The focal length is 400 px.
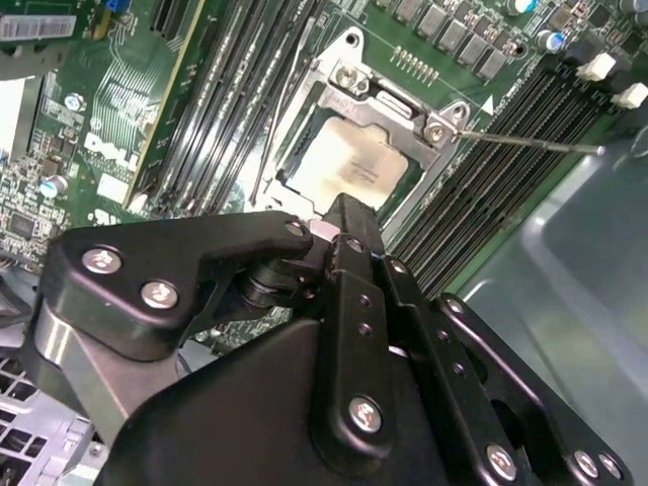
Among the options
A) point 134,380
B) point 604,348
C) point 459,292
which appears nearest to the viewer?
point 134,380

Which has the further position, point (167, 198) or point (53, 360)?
point (167, 198)

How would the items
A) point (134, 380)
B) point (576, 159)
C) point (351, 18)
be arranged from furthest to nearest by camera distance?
point (576, 159), point (351, 18), point (134, 380)

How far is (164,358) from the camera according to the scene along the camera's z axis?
72 mm

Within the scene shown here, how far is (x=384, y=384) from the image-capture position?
7.1 centimetres

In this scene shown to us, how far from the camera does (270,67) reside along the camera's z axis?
17.0 centimetres

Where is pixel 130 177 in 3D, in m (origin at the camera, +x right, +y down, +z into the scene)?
(-0.096, -0.031, 0.198)

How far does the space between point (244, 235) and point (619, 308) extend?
5.43 inches

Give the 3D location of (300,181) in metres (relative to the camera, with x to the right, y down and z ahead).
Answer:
(-0.011, -0.028, 0.190)

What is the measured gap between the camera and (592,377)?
140 mm

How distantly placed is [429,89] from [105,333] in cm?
15.9

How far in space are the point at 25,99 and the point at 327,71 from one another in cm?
13.3

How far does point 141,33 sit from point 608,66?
18.7 centimetres

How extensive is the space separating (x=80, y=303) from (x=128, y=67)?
0.472 feet

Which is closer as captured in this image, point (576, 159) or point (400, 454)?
point (400, 454)

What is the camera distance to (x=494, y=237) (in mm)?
210

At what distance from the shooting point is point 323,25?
163 millimetres

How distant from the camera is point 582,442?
8.5cm

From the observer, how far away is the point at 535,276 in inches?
7.27

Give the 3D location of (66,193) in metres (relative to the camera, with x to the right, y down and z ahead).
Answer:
(-0.130, -0.024, 0.202)

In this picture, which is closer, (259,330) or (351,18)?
(351,18)

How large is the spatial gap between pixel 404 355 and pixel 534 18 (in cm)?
15.1

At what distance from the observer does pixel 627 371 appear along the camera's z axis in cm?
13.1
